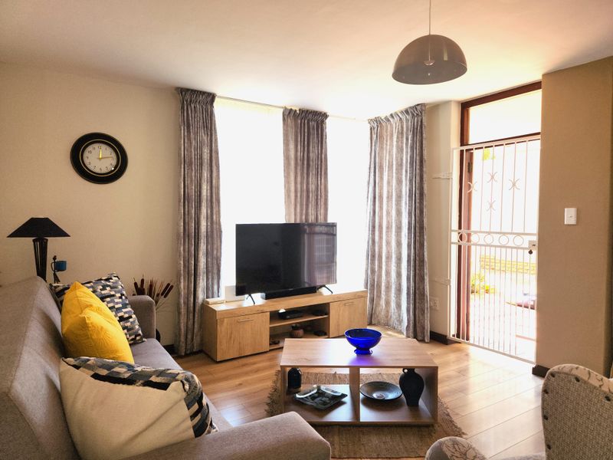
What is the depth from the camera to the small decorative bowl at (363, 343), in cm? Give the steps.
Opposite edges: (344, 336), (382, 336)
Real span parallel to the image plane ≈ 25.6 cm
Apparent span = 382 - 344 = 38 px
Focal length ≈ 410 px
Depth = focal length × real span / apparent span = 410 × 25.6 / 38 = 276.2 cm
